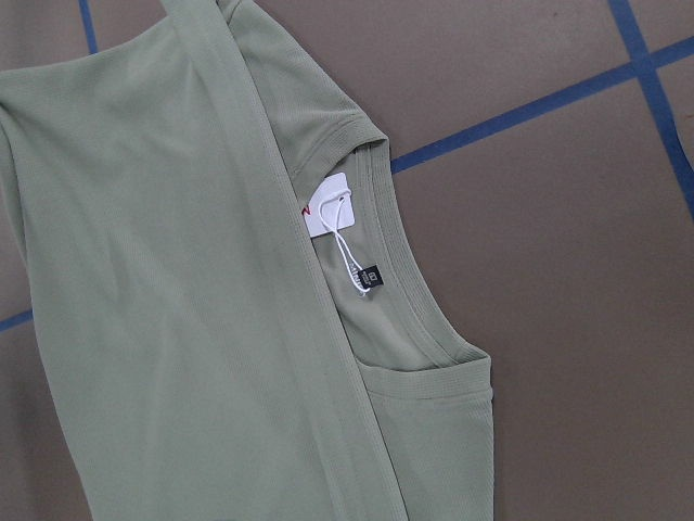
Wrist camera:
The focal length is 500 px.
closest to cam between point (466, 23) and point (105, 475)?
(A) point (105, 475) (B) point (466, 23)
(B)

What is the depth value of point (63, 394)?
(A) 27.8 cm (B) 17.0 cm (C) 45.4 cm
(C)

please estimate depth for point (358, 249)
(A) 62.8 cm (B) 200.6 cm (C) 35.1 cm (D) 112.2 cm
(C)

Find the real distance, not the image one, between point (514, 424) and point (274, 397).
(A) 4.4 cm (B) 16.9 cm (C) 8.6 cm
(B)

I need to know which is nearer the camera, point (274, 397) or point (543, 236).
(A) point (543, 236) (B) point (274, 397)
(A)

What's the distance to point (514, 424) from the camera position?
(A) 3.6 cm (B) 31.0 cm (C) 15.2 cm (D) 7.4 cm
(B)

What's the 3D distance point (63, 394) to point (358, 249)?
(A) 18.5 cm (B) 31.3 cm
(B)

